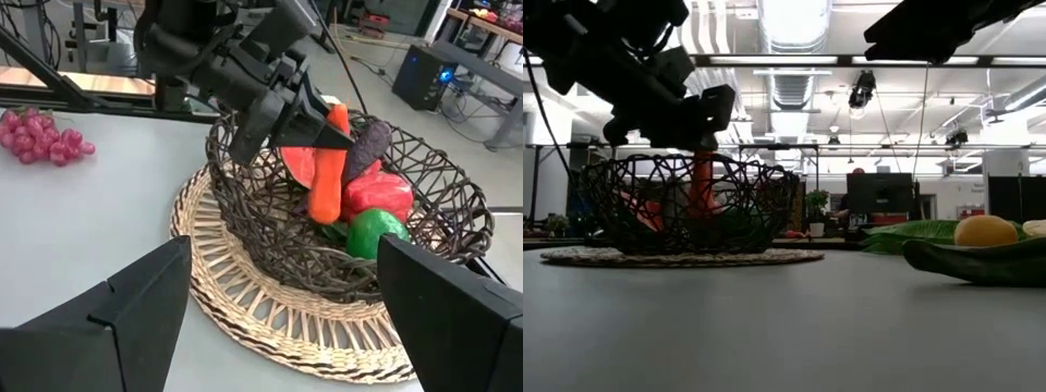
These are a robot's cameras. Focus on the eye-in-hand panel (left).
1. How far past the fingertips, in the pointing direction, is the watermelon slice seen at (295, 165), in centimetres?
35.3 centimetres
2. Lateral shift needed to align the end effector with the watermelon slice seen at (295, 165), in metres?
0.038 metres to the right
